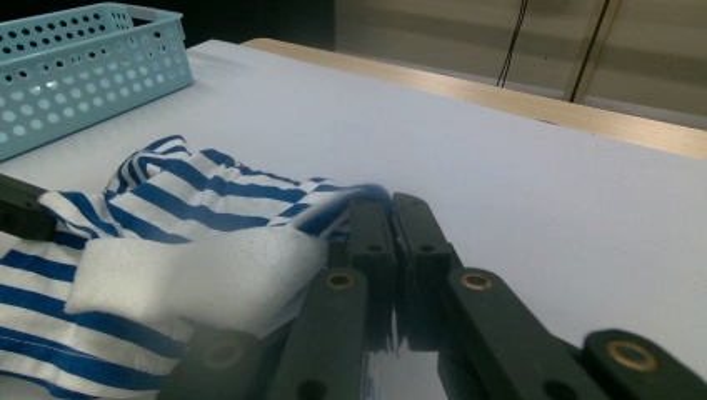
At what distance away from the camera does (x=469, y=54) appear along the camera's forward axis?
1.394 m

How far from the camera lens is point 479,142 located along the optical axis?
1.078 ft

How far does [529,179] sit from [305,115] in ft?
0.747

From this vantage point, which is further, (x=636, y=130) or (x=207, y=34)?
(x=207, y=34)

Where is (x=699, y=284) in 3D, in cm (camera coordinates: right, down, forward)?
(19.7, 4.9, 20.5)

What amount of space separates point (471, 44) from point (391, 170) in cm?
127.7

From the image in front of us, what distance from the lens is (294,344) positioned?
0.175 feet

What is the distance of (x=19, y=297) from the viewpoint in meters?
0.186

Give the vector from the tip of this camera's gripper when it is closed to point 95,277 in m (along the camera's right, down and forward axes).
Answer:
(-0.116, 0.026, 0.037)

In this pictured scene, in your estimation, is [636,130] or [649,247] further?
[636,130]

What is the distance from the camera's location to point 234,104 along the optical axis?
1.381 ft

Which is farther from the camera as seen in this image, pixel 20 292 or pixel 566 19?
pixel 566 19

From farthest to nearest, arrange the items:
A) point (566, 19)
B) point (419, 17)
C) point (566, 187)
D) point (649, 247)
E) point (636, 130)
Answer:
point (419, 17)
point (566, 19)
point (636, 130)
point (566, 187)
point (649, 247)

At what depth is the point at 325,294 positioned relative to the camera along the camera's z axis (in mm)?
65

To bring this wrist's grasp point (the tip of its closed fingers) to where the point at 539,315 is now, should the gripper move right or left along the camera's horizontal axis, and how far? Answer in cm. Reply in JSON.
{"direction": "right", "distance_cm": 9.3}

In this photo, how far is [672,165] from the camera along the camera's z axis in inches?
11.35

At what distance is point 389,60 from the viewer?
1.684 metres

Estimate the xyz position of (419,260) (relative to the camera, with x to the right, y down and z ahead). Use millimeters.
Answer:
(14, 13, 75)

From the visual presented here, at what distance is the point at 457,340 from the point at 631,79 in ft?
4.826

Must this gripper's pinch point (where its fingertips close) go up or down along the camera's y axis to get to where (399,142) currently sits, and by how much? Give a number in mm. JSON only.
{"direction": "up", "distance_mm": 59}

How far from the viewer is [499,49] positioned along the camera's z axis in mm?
1324

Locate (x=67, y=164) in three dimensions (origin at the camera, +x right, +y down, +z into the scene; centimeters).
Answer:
(-27.3, -3.3, 34.4)

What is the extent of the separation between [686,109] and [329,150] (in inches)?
52.97

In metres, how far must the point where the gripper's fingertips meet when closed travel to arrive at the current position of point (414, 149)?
0.224

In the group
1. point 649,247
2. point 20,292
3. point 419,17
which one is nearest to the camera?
point 20,292

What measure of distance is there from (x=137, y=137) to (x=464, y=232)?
338 millimetres
